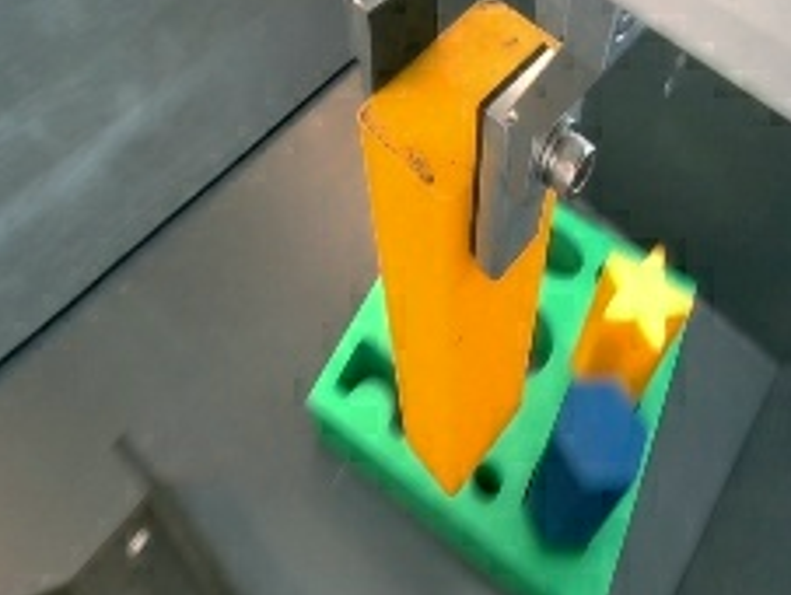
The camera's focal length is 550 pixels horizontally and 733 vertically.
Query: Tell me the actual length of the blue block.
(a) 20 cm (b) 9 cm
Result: b
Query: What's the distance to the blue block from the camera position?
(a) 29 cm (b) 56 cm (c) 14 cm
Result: a
